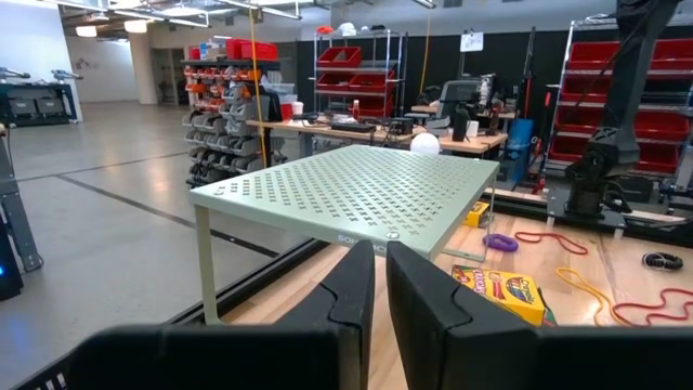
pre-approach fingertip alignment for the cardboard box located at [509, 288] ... right: 7.0 inches / down: 7.3 inches
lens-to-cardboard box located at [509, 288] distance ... 16.2 inches
